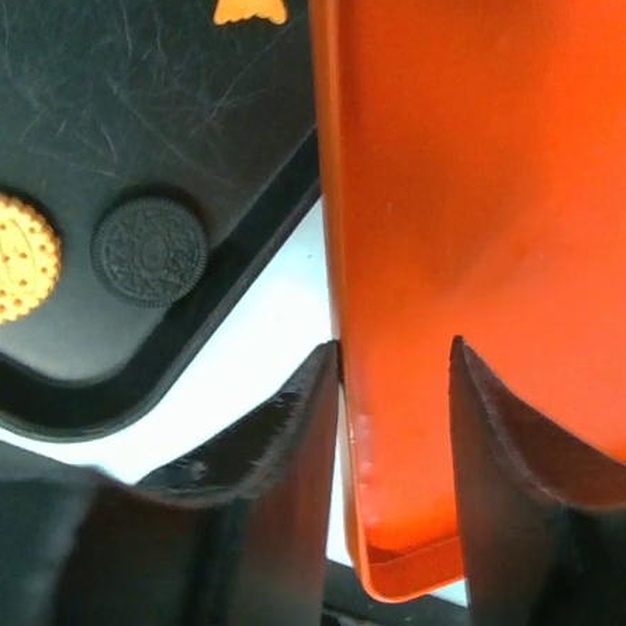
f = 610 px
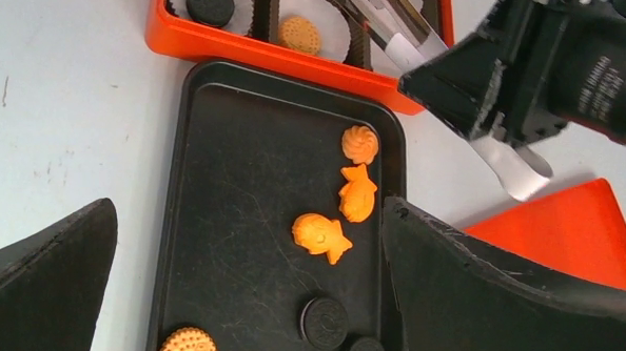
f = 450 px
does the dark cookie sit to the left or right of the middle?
left
